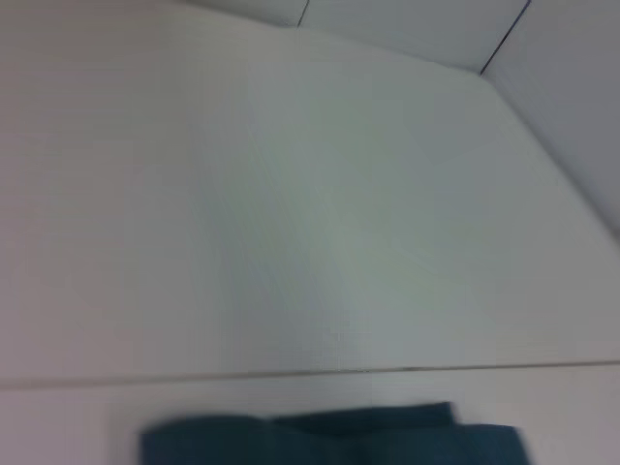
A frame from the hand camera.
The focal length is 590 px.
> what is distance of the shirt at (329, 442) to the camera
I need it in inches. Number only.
16.0
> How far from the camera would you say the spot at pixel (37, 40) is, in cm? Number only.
57.1
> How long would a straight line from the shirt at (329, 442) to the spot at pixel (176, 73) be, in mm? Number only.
421
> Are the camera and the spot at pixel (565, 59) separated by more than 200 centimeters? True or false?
false
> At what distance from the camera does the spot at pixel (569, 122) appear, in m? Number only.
0.890
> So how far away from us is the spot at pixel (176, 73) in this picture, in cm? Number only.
63.7
